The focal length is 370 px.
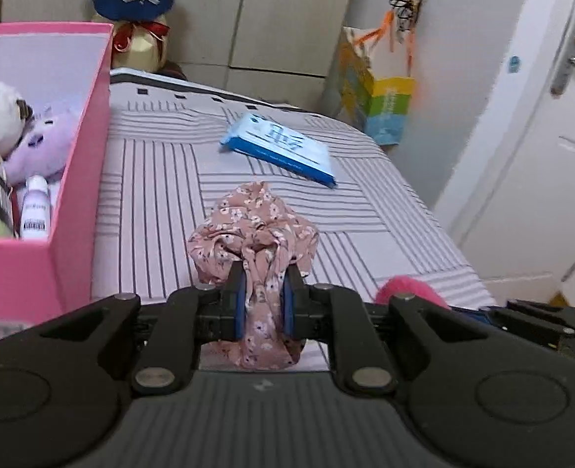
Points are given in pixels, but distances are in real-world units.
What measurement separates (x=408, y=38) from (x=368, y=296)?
72.5cm

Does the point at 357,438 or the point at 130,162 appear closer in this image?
the point at 357,438

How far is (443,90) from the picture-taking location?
0.71 metres

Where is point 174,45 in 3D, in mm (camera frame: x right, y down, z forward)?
(-325, -537, 932)

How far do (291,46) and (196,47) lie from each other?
0.31 metres

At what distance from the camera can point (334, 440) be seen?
0.05 metres

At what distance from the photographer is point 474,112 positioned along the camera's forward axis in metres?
0.64

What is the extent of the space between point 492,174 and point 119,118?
2.438 ft

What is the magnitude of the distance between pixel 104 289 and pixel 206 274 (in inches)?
4.44

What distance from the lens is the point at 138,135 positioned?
0.37 meters

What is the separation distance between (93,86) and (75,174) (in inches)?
3.07

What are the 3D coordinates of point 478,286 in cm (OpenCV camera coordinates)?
(19.5, 5.9, 34.1)

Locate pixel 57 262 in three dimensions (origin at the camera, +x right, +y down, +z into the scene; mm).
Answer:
(-86, 13, 120)

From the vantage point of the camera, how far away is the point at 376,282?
12.06 inches

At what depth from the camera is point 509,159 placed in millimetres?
705

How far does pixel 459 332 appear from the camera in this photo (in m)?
0.08

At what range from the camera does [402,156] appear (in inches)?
34.07

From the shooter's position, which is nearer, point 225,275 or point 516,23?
point 225,275

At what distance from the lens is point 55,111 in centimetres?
26.6

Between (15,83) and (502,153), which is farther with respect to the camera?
(502,153)

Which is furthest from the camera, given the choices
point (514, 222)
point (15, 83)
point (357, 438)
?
point (514, 222)

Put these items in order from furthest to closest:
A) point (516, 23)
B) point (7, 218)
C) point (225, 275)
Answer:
point (516, 23)
point (7, 218)
point (225, 275)

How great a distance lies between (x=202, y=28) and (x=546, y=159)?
1001 millimetres
